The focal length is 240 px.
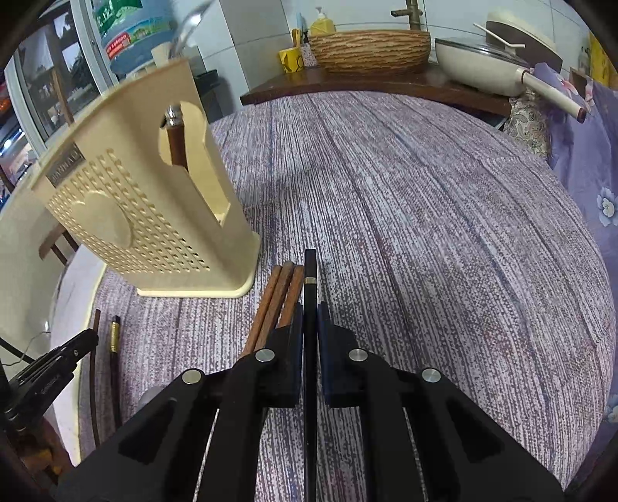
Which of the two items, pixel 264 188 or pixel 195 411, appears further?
pixel 264 188

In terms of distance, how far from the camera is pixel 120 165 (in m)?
0.074

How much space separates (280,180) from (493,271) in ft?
0.728

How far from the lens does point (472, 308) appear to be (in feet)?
0.418

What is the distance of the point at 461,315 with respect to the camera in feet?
0.417

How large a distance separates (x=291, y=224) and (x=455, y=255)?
13.7cm

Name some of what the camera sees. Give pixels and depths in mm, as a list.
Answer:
- single metal-capped brown handle [176, 139]: 96 mm

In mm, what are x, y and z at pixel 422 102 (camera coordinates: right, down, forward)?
(208, -272, 342)

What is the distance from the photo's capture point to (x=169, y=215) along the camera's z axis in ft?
0.336

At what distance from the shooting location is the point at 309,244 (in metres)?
0.188

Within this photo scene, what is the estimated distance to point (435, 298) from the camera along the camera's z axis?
5.45 inches

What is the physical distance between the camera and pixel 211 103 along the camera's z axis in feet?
2.222

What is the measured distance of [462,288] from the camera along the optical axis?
0.138 m

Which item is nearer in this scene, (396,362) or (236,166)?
(396,362)

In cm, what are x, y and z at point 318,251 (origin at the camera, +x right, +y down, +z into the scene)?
(0.7, 0.2, 18.1)

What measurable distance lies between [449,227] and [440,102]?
18.77 inches

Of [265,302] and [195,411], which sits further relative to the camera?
[265,302]

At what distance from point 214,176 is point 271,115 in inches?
13.45
